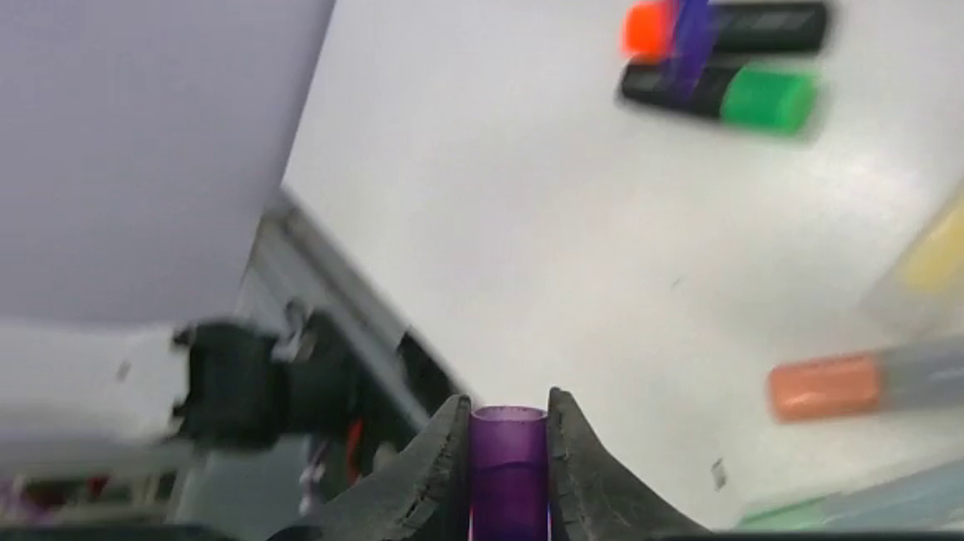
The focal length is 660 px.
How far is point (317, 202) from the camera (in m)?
0.630
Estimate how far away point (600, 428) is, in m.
0.345
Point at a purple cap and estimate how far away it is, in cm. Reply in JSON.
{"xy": [508, 435], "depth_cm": 12.5}
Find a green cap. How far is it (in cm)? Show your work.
Pixel: (763, 100)
Edges: (725, 94), (812, 107)
Apparent size = √((812 - 725)² + (107 - 94)²) = 88 px
Physical size ≈ 3.7 cm
Depth = focal length × physical size / apparent size = 660 × 3.7 / 88 = 27.8 cm
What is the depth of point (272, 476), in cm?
62.8
